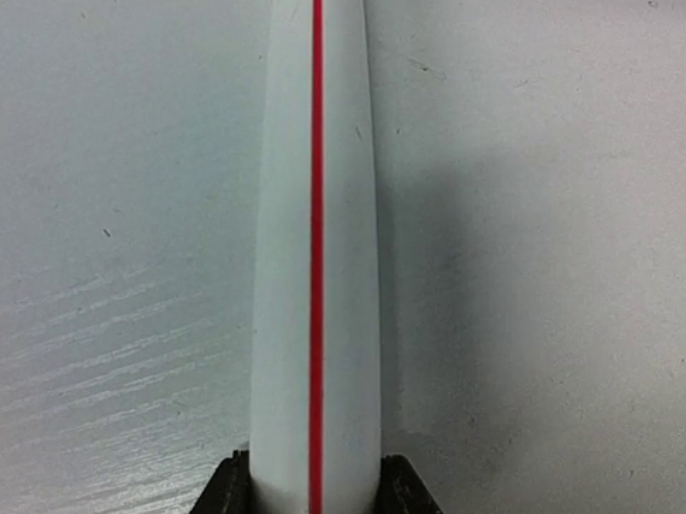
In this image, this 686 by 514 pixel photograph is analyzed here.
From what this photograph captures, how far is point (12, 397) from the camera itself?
98 mm

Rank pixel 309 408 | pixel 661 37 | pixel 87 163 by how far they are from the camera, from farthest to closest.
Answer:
pixel 661 37
pixel 87 163
pixel 309 408

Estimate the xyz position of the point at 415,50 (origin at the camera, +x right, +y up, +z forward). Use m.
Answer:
(0.022, 0.060, 0.133)

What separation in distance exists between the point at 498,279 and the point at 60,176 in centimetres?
11.7

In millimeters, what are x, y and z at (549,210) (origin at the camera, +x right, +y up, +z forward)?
(54, 12, 120)

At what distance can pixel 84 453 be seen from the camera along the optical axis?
9.7 cm

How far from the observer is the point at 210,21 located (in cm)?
13.4

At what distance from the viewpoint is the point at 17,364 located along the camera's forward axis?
10.0 centimetres

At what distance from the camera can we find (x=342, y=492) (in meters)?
0.088

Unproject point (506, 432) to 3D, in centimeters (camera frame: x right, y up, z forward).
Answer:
(3.8, -4.0, 10.4)

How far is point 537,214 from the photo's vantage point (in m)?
0.120

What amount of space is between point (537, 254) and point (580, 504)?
63 millimetres

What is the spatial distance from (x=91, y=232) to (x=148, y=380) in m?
0.040

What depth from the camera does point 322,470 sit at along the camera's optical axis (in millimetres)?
90

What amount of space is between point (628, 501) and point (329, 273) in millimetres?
95

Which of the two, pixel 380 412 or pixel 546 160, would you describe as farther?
pixel 546 160

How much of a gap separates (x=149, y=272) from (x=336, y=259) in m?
0.045

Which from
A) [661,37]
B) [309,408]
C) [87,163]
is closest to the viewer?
[309,408]

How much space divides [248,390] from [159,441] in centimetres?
2.4

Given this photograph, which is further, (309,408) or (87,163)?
(87,163)

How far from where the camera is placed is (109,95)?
124 mm

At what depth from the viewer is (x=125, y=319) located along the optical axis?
107 millimetres
